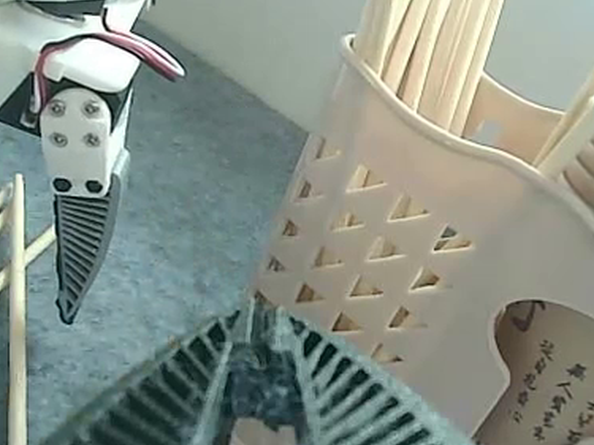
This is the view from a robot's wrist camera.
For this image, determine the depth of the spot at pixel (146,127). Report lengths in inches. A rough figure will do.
Around 18 inches.
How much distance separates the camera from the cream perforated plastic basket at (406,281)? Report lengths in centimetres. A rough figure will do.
Depth: 21 centimetres.
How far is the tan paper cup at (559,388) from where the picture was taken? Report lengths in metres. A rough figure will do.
0.20 metres.
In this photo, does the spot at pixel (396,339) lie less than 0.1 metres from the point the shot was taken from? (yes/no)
No
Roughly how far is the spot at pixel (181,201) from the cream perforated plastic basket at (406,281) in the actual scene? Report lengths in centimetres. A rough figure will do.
Just about 21 centimetres.
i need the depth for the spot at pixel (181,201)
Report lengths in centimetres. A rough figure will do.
Estimated at 40 centimetres.
